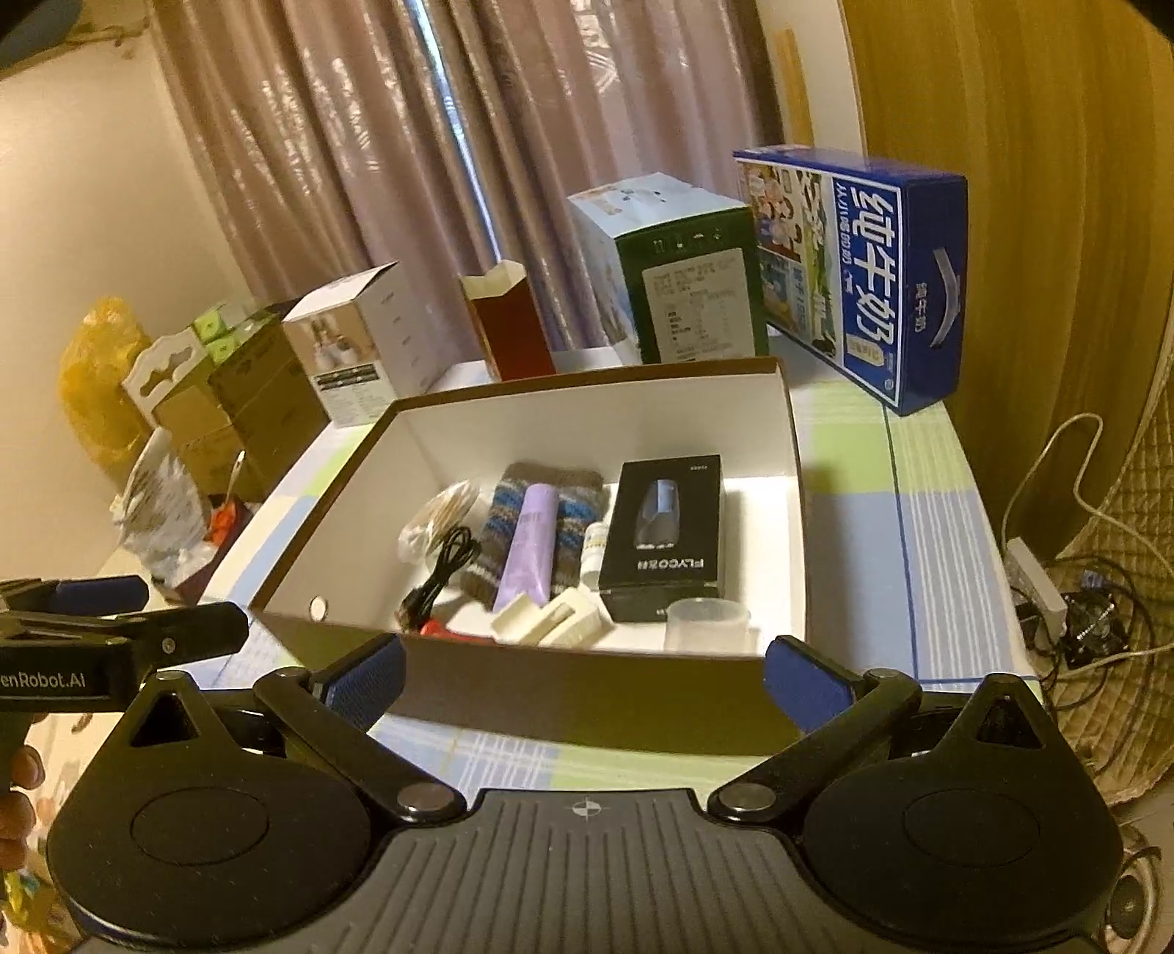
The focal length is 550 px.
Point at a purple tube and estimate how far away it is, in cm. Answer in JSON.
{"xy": [527, 571], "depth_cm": 40.0}
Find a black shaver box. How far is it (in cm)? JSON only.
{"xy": [662, 555], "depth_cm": 35.7}
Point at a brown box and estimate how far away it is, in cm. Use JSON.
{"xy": [258, 402], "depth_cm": 115.3}
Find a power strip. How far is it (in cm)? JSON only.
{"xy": [1025, 574], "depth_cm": 53.2}
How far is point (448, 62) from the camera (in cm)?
100.3
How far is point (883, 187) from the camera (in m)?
0.337
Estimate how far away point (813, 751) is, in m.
0.065
